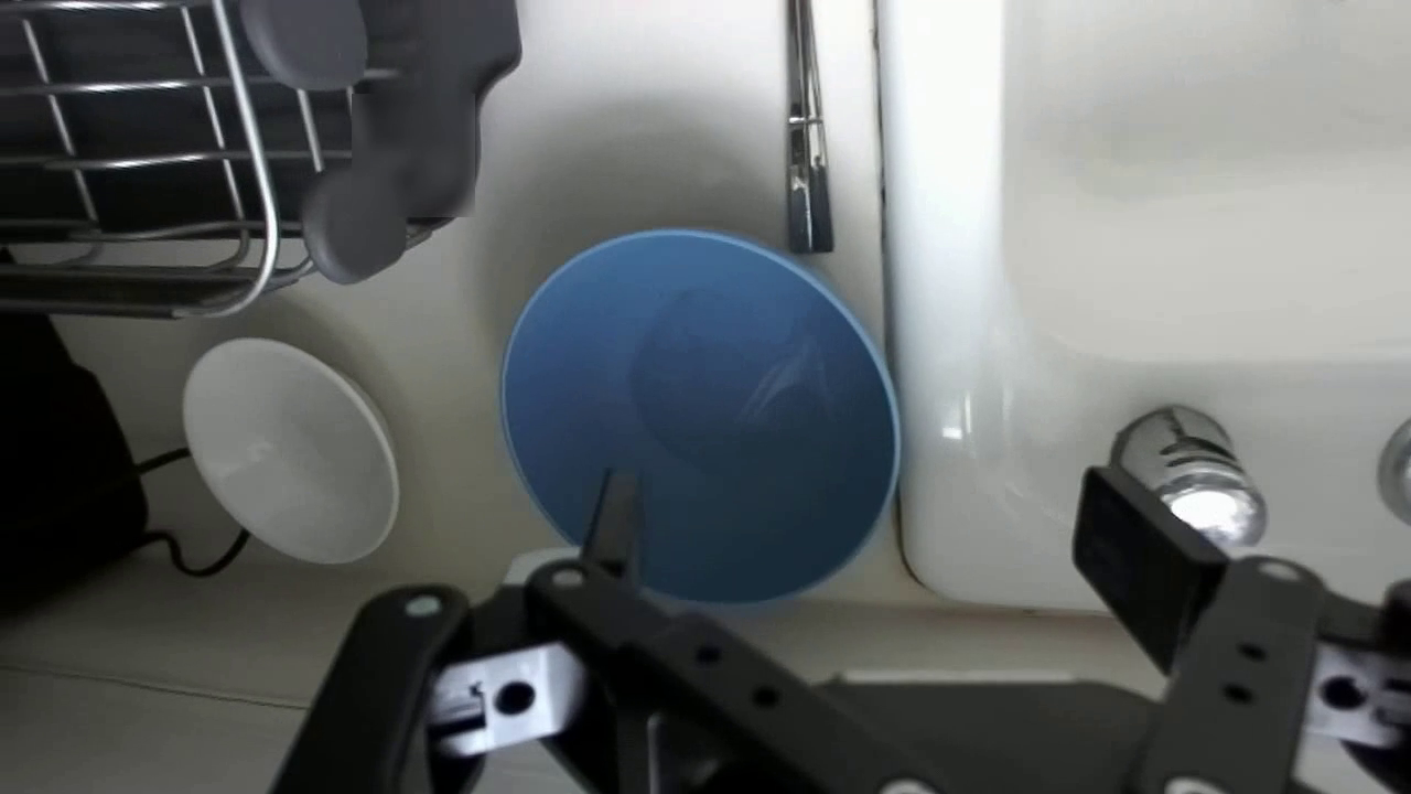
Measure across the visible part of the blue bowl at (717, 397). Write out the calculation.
Real size ~ 17.1 cm
Edges: (524, 311), (881, 515)
Apparent size = sqrt((881 - 524)**2 + (515 - 311)**2) = 411 px
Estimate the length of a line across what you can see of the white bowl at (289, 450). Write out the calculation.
Real size ~ 13.8 cm
Edges: (201, 357), (384, 541)
Apparent size = sqrt((384 - 201)**2 + (541 - 357)**2) = 260 px
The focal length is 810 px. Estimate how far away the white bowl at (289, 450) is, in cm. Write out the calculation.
Depth = focal length * real size / apparent size = 810 * 13.8 / 260 = 43.0 cm
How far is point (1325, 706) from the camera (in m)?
0.113
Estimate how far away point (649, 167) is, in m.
0.357
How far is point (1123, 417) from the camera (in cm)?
33.8
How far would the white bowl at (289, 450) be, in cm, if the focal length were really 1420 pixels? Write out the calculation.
Depth = focal length * real size / apparent size = 1420 * 13.8 / 260 = 75.4 cm
